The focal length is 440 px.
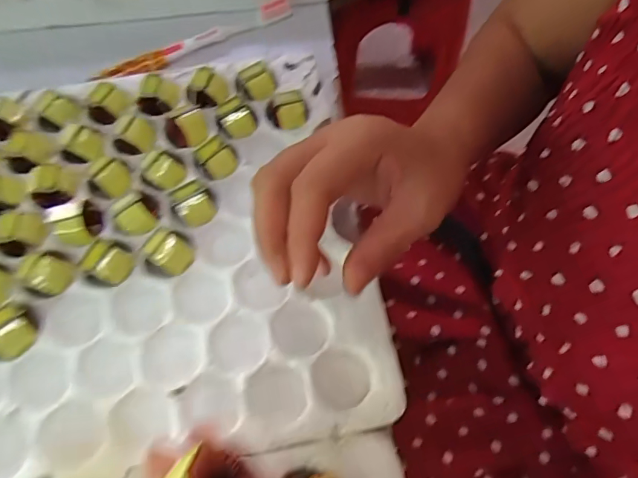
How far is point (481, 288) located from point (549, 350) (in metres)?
0.096

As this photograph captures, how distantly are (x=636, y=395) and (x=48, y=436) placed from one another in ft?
1.003

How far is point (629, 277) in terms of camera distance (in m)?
0.224

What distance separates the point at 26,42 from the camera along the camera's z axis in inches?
16.58

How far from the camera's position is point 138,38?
44.5 centimetres

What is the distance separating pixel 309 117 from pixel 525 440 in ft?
0.993

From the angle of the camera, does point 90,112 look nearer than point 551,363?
No

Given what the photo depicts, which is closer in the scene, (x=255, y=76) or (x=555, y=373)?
(x=555, y=373)

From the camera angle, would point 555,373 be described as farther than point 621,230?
Yes

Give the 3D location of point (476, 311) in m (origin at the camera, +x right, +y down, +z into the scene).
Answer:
(0.130, 0.060, 0.367)

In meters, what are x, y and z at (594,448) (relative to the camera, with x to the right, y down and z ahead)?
(0.152, 0.116, 0.246)

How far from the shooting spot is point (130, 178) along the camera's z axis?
0.999 ft

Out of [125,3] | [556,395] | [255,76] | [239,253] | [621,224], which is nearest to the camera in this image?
[621,224]

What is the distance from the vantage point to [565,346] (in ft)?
0.851

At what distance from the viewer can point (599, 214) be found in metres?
0.243

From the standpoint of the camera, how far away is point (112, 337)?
10.47 inches

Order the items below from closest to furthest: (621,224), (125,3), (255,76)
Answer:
(621,224) < (255,76) < (125,3)

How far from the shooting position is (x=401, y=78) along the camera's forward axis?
4.216ft

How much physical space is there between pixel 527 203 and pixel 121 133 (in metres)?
0.284

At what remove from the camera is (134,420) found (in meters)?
0.250

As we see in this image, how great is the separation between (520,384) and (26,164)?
400 millimetres

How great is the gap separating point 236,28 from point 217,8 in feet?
0.113

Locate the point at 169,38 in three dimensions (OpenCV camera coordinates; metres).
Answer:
(-0.153, -0.205, 0.450)
